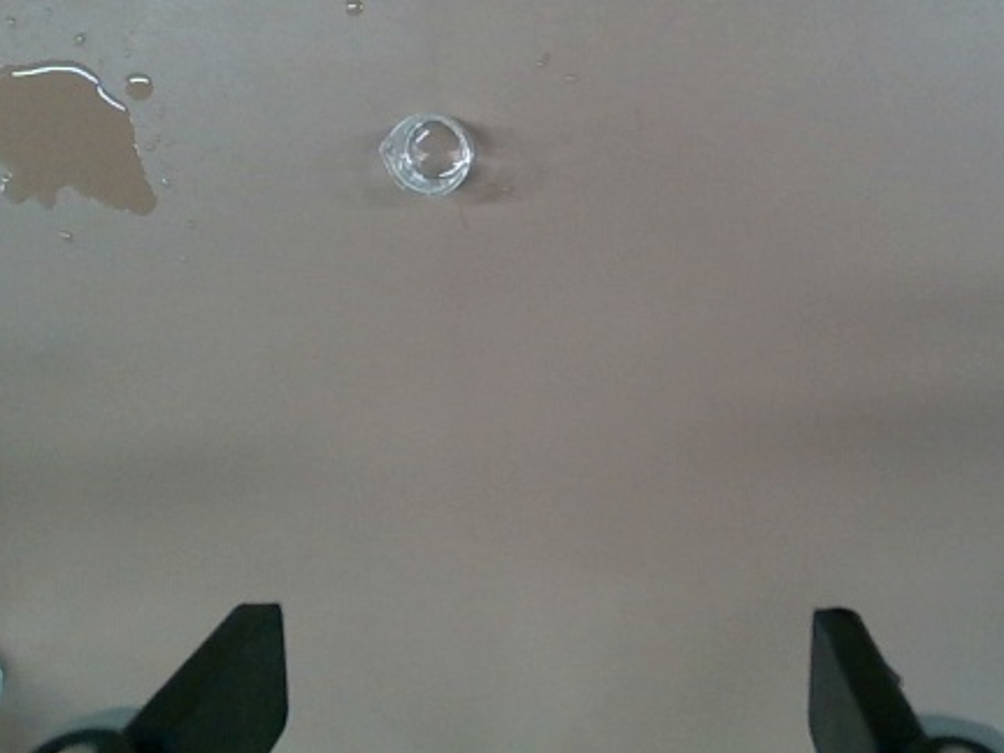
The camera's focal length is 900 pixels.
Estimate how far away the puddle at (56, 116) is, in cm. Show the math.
Physical size ≈ 9.1 cm
Edge pixels: (48, 206), (62, 64)
Apparent size = √((62 - 48)² + (206 - 64)²) = 143 px
Distance from the camera = focal length · physical size / apparent size = 900 · 9.1 / 143 = 57.3 cm
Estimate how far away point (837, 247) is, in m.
0.598
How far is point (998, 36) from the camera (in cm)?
56.9
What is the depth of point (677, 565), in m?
0.648
